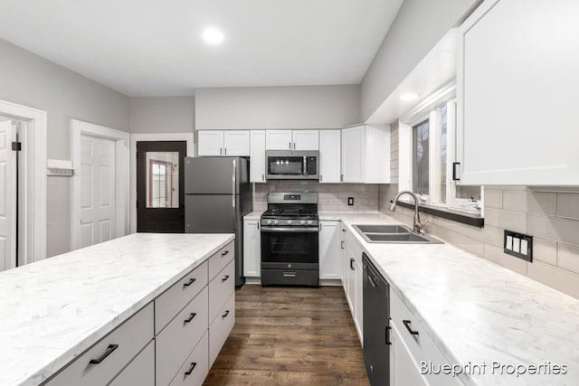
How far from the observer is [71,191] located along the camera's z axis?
327cm

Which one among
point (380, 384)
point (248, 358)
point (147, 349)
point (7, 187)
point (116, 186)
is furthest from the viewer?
point (116, 186)

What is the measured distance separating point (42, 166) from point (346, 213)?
3584 millimetres

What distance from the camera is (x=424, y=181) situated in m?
2.66

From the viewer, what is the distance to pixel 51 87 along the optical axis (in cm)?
300

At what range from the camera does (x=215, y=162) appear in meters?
3.38

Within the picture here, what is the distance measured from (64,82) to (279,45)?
2.55 metres

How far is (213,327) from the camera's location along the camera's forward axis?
1841 mm

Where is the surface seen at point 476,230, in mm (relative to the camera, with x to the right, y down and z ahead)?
(1095, 223, 1606)

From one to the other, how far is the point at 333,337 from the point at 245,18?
274 cm

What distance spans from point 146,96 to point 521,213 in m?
4.66

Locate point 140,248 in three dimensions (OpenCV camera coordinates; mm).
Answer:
(-963, 357, 1773)

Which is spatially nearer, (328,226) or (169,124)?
(328,226)

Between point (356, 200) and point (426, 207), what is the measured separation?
66.4 inches

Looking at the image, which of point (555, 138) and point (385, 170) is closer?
point (555, 138)

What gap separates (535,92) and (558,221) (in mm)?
603

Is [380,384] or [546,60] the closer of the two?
[546,60]

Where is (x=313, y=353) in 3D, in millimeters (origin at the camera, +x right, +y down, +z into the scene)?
(186, 1246, 2121)

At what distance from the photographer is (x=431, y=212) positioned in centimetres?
216

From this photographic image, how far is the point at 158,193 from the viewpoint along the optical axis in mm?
4188

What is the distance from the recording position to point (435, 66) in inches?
67.2

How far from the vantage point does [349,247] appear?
271cm

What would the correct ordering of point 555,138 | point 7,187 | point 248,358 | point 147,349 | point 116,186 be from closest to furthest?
point 555,138
point 147,349
point 248,358
point 7,187
point 116,186
